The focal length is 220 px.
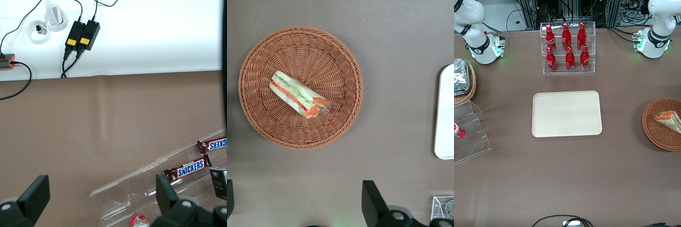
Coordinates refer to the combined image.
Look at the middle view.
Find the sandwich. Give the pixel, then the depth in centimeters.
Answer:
(298, 93), 46.5 centimeters

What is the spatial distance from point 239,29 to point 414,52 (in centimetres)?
43.6

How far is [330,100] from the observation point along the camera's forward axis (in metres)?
0.565

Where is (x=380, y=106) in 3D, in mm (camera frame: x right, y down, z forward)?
(103, -18, 599)

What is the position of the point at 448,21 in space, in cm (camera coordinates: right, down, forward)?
(25.6, -22.1, 55.4)

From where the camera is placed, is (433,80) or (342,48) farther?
(433,80)

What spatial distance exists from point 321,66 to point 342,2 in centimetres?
15.6

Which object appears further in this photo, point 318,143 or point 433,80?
point 433,80

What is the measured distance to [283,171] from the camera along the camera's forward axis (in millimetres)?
628

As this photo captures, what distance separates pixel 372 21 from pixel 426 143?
36.2 cm

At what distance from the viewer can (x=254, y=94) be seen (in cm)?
53.1

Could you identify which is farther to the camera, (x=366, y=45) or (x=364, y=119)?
(x=364, y=119)

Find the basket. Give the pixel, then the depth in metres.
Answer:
[260, 54], 0.488 metres

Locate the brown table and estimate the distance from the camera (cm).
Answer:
[405,20], 54.3 cm

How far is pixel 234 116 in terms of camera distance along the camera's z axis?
567 mm

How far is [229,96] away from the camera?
0.550 m

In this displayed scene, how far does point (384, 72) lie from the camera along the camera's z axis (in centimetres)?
57.4

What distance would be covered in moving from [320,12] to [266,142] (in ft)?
1.208

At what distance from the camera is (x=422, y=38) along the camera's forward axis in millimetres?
559

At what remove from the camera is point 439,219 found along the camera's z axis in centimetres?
10.8
